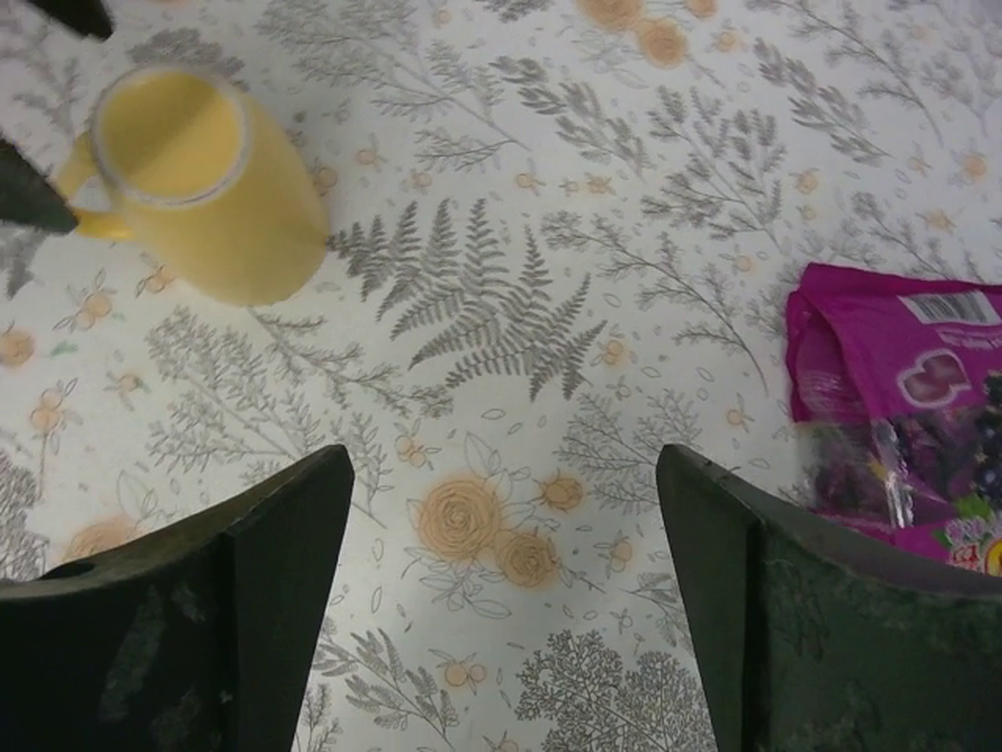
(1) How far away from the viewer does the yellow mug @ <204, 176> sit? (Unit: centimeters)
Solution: 22.1 cm
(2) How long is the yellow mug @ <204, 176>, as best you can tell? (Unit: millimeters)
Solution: 109 mm
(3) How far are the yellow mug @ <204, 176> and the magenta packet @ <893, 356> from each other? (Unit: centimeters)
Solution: 30.6 cm
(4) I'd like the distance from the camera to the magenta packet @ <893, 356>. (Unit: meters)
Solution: 0.287 m
